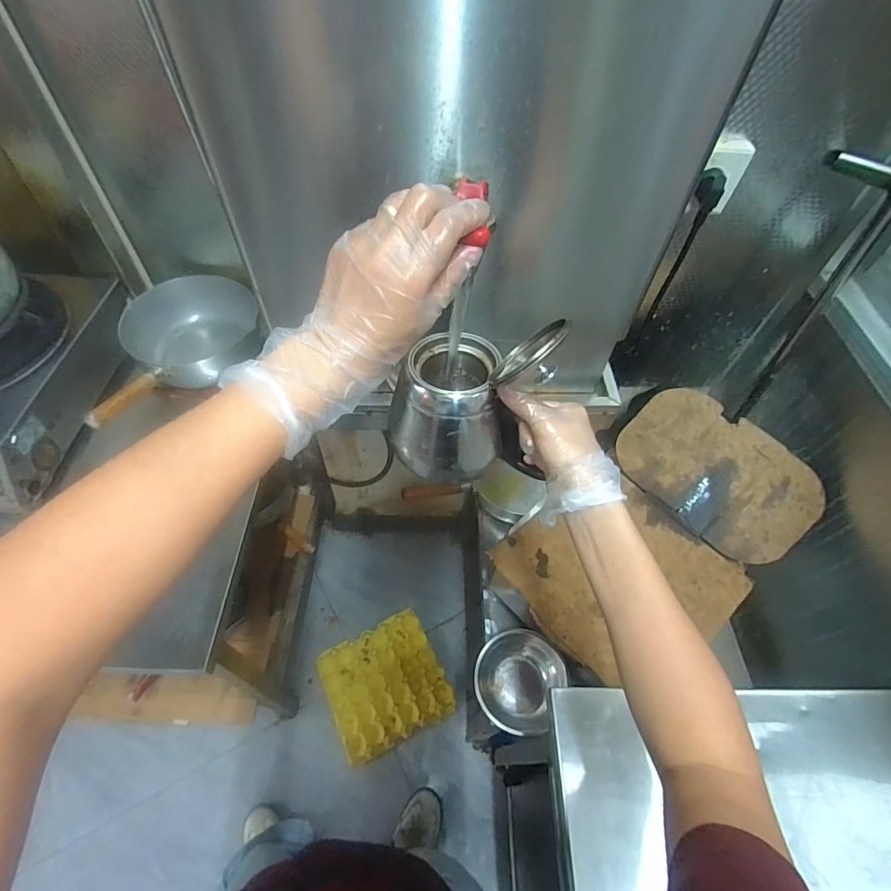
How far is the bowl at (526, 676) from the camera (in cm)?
84.5
